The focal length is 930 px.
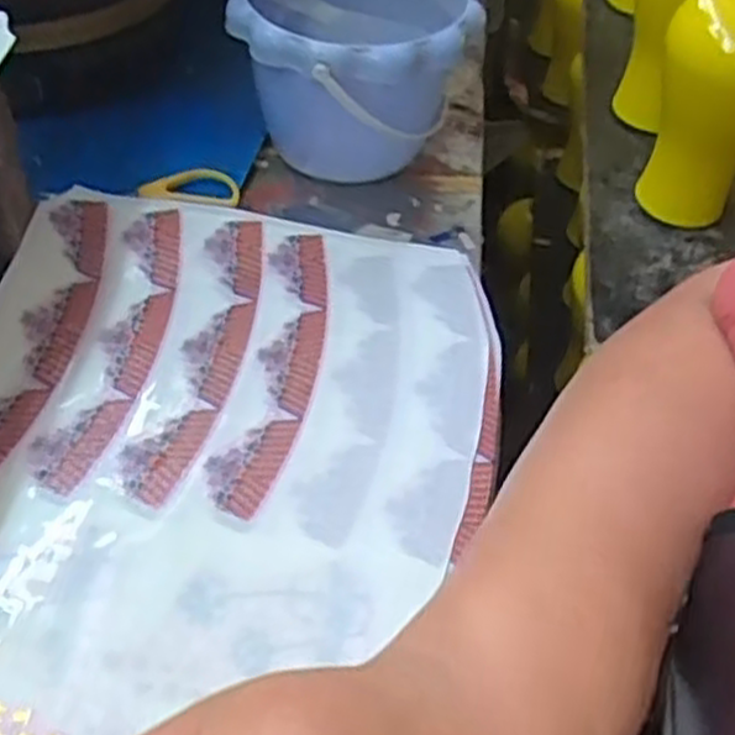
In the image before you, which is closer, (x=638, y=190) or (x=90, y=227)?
(x=90, y=227)

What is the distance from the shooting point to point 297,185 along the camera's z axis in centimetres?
62.5

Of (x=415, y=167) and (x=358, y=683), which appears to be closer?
(x=358, y=683)

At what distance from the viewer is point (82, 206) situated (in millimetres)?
572

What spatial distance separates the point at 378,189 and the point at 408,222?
0.04m

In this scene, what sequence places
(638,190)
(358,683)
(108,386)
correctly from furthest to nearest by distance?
(638,190)
(108,386)
(358,683)

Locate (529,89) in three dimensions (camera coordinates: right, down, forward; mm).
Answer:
(239, -411, 1373)

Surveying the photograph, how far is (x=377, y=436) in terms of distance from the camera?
1.577ft

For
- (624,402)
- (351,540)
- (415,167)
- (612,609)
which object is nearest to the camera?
(612,609)

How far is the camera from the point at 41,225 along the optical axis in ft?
1.80

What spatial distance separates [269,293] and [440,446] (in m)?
0.14

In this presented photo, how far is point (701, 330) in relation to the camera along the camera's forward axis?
348 mm

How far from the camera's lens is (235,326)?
1.728ft

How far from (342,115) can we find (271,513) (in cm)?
25.1

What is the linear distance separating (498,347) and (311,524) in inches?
6.59

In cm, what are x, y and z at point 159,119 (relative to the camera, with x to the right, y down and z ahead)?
(-15.6, -18.6, 68.8)

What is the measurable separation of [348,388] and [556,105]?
99.8 centimetres

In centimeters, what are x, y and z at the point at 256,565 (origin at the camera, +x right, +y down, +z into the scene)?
(-5.1, 9.0, 42.2)

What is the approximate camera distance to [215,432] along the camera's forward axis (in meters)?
0.47

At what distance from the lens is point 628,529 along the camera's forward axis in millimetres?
277

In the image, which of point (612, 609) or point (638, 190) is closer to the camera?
point (612, 609)

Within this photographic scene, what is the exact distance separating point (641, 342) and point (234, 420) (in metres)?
0.22

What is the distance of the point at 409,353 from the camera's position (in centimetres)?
52.4
